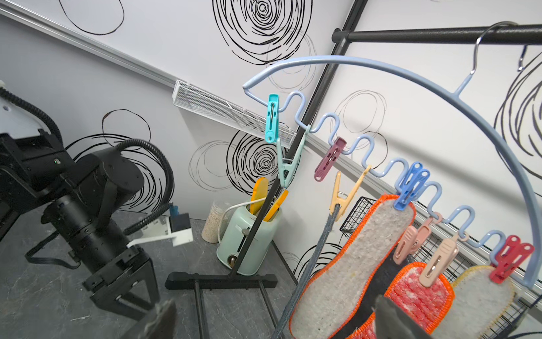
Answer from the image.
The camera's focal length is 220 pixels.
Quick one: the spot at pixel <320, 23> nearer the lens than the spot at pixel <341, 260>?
No.
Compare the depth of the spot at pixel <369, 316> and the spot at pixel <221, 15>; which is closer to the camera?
The spot at pixel <369, 316>.
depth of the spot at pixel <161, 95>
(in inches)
Around 26.4 in.
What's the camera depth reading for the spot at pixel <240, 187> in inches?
Around 35.7 in.
